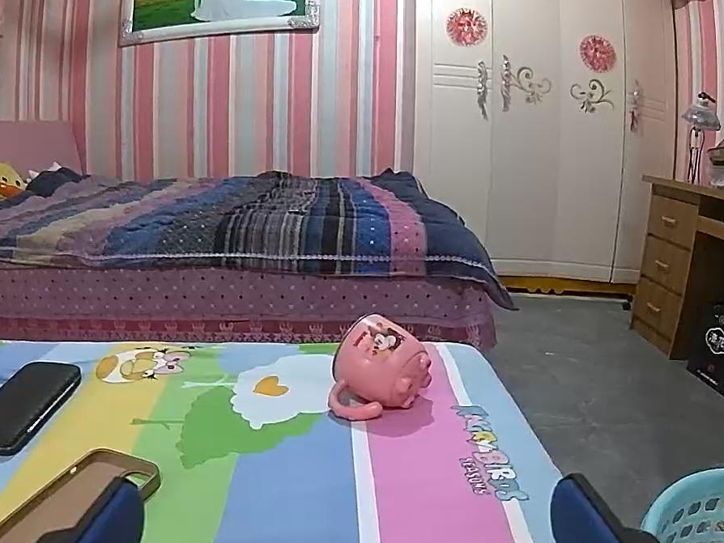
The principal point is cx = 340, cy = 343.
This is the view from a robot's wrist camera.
With axes x right, y down, z forward, give the vector in mm that goes from the camera to the black phone.
[-321, 84, 392]
Provide the 3D position vector of the pink mug in the camera's frame, axes x right, y down, z forward, in mm.
[32, 26, 447]
